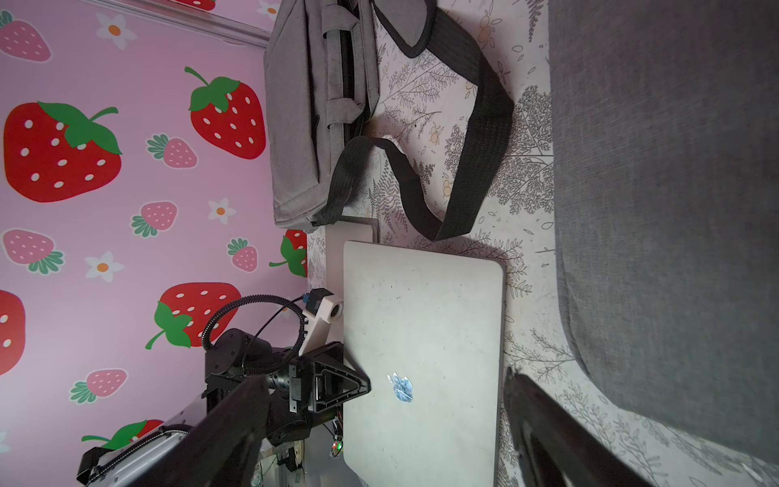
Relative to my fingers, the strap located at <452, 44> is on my right.
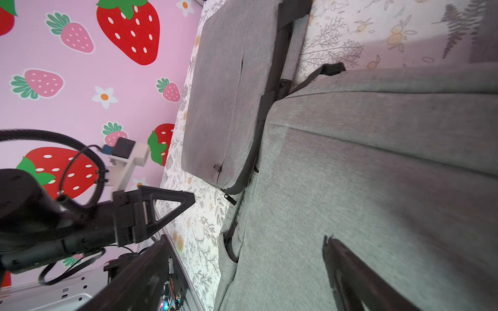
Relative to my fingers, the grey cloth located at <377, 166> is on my right.
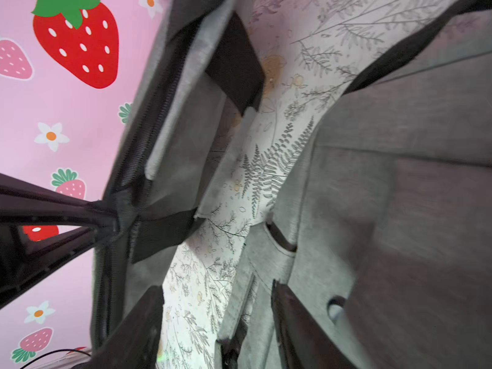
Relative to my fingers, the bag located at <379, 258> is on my right.
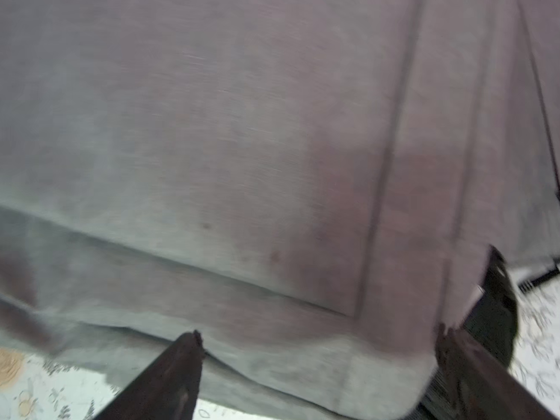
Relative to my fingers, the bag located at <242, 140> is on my left.
